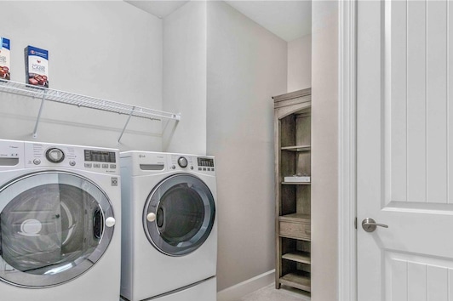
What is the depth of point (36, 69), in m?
1.679
